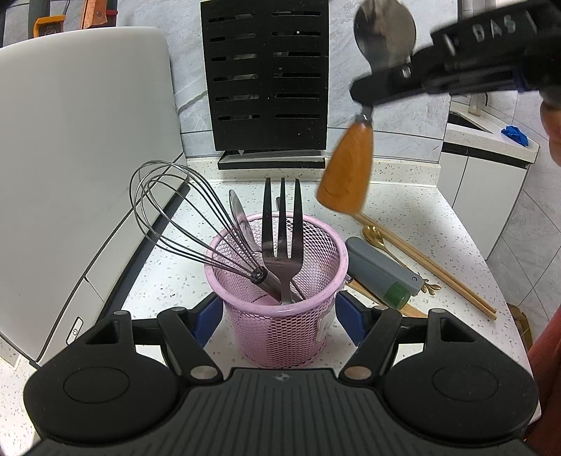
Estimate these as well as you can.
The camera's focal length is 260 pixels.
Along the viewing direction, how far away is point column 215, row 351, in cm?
20.3
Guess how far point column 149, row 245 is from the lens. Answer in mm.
304
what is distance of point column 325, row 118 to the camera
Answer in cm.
31.9
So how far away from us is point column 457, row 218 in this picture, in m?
0.336
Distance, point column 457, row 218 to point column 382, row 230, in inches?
5.7
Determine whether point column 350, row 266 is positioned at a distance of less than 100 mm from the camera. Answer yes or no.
no
